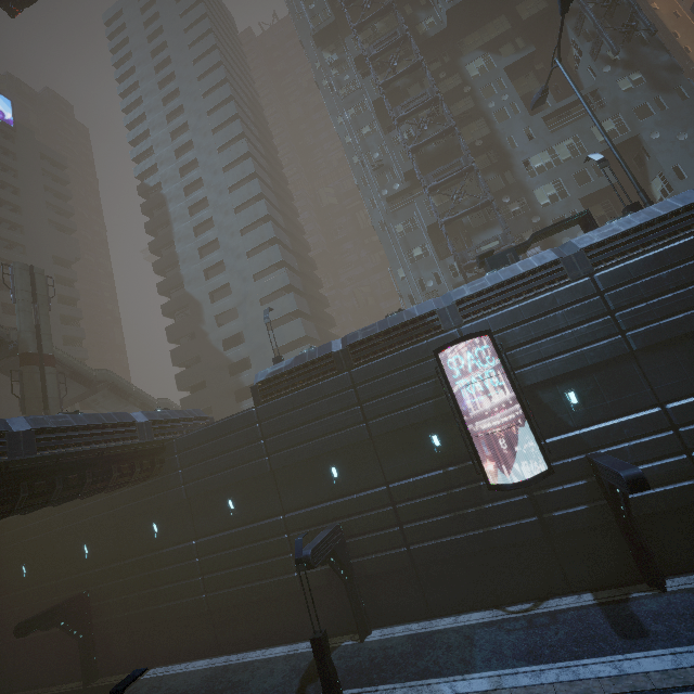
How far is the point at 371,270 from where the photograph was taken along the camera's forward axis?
227ft

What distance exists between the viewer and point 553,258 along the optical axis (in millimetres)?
16312

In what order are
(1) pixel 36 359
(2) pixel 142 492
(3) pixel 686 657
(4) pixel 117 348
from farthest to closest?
(4) pixel 117 348
(1) pixel 36 359
(2) pixel 142 492
(3) pixel 686 657

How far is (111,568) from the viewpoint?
71.1 ft

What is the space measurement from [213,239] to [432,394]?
114ft

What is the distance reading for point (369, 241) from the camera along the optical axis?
6906cm

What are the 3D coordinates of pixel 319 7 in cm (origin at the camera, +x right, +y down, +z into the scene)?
(-309, -3802, 3881)

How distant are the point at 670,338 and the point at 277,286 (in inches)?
1246

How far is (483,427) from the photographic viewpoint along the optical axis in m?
16.1

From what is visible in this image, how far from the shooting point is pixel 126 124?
49188 mm

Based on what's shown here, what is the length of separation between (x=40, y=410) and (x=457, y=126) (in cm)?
4157

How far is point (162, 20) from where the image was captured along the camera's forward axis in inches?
1959

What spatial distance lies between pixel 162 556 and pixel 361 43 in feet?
153

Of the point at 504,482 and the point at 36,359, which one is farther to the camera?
the point at 36,359

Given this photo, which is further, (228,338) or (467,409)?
(228,338)

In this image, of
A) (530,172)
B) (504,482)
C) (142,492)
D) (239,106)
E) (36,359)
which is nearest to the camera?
(504,482)

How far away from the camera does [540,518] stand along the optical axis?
49.3ft

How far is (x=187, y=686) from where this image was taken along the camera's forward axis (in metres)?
16.8

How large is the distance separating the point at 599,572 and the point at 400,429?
955 centimetres

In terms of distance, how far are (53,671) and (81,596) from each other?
19.3 feet

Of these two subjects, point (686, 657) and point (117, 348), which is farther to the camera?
point (117, 348)

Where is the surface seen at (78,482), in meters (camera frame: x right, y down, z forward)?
(-12.85, 6.46, 16.61)

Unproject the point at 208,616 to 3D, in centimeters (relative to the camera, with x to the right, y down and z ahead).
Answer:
(-769, 1499, 1930)
